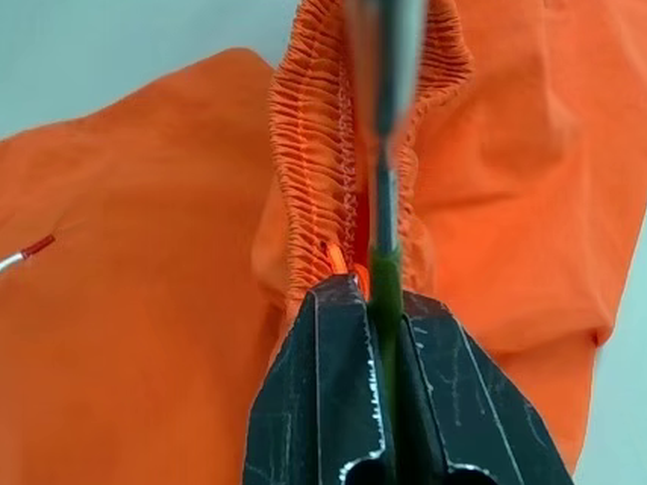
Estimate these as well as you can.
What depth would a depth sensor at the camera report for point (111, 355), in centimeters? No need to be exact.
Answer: 22
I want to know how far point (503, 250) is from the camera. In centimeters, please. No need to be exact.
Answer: 20
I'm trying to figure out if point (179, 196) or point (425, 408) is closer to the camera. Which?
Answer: point (425, 408)
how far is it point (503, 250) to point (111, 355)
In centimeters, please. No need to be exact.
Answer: 14
